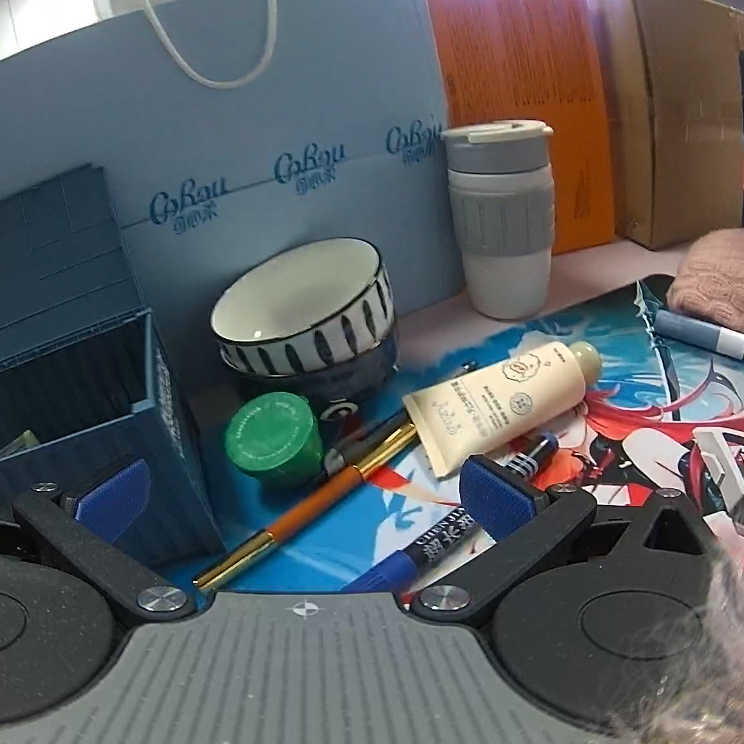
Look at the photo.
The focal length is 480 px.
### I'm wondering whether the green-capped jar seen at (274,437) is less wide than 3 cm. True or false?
false

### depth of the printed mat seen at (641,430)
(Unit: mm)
218

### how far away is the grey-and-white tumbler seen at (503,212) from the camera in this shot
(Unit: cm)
30.2

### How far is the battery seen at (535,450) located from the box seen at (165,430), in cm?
17.3

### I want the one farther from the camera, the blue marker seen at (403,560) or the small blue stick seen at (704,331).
small blue stick

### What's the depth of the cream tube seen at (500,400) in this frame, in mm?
239

